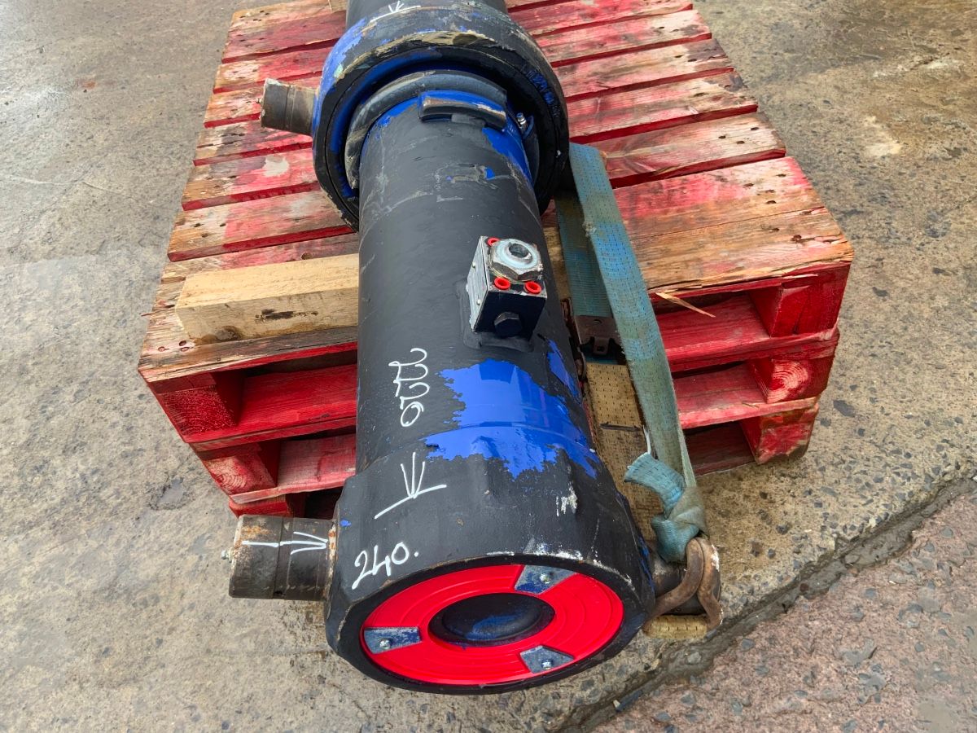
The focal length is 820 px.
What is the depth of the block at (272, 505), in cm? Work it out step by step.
Edge pixels: (229, 506), (305, 503)
Actual size: about 13.6 cm
Size in pixels = sqrt((305 - 229)^2 + (506 - 503)^2) = 76 px
Distance from the camera = focal length * actual size / size in pixels = 820 * 13.6 / 76 = 146.7 cm
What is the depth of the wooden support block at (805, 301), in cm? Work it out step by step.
Edge pixels: (751, 299), (848, 275)
Actual size: about 14.7 cm
Size in pixels = sqrt((848 - 751)^2 + (299 - 275)^2) = 100 px
Distance from the camera = focal length * actual size / size in pixels = 820 * 14.7 / 100 = 120.5 cm
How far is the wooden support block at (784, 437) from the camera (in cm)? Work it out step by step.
Edge pixels: (740, 425), (818, 407)
Actual size: about 14.1 cm
Size in pixels = sqrt((818 - 740)^2 + (425 - 407)^2) = 80 px
Distance from the camera = focal length * actual size / size in pixels = 820 * 14.1 / 80 = 144.5 cm
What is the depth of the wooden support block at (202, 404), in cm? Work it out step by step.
Edge pixels: (155, 396), (244, 376)
Actual size: about 13.8 cm
Size in pixels = sqrt((244 - 155)^2 + (396 - 376)^2) = 91 px
Distance from the camera = focal length * actual size / size in pixels = 820 * 13.8 / 91 = 124.4 cm
